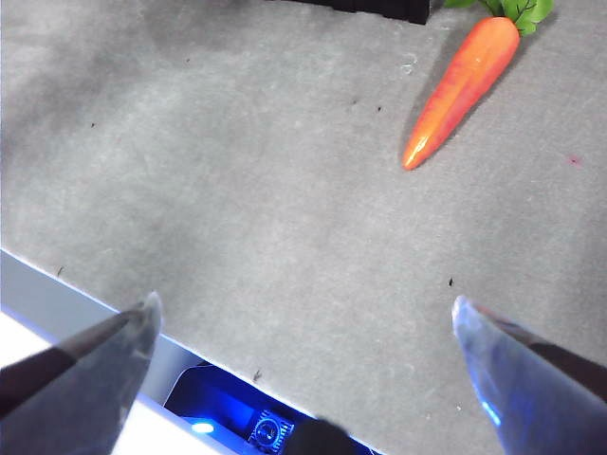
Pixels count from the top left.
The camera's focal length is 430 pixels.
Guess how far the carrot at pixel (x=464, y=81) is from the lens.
341 mm
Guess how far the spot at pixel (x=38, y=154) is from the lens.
455 mm
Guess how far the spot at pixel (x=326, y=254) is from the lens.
349 mm
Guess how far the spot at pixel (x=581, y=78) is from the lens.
350 mm
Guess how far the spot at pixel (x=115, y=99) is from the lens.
457 mm
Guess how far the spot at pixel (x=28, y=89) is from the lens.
493 mm
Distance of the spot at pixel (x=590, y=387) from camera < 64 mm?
no
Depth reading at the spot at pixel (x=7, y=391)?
75 mm
